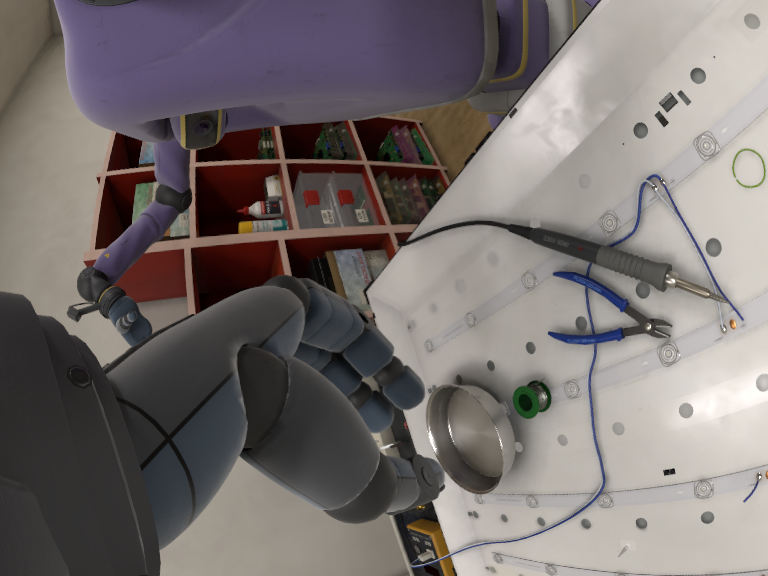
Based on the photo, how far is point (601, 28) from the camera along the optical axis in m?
0.192

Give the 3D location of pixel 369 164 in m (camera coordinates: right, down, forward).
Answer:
(-0.061, -0.522, 1.446)

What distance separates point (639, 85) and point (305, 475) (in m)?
0.326

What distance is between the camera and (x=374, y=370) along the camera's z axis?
0.148m

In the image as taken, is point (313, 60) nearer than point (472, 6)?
Yes

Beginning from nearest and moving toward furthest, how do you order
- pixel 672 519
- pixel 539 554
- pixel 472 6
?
pixel 672 519
pixel 472 6
pixel 539 554

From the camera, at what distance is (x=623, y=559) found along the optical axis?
23.0cm

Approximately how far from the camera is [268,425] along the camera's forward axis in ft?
0.216

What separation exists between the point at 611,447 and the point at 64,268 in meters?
1.768

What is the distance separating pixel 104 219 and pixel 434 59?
4.026 ft

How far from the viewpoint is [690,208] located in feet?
0.616

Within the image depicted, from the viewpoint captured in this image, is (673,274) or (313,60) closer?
(673,274)

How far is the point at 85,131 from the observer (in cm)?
134.5

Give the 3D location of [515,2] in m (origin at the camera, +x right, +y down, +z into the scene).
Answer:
(0.211, -0.457, 0.416)

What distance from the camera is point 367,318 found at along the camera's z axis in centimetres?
15.8

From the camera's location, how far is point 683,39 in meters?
0.152

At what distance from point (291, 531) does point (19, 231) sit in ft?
5.775

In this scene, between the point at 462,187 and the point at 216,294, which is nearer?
the point at 462,187

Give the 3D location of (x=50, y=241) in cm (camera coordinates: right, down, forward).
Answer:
(-147.4, -20.5, 107.8)

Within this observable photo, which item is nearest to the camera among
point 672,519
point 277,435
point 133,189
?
point 277,435

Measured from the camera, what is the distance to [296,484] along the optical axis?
0.229 ft

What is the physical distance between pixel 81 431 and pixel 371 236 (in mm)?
1289

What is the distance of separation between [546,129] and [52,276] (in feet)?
5.620
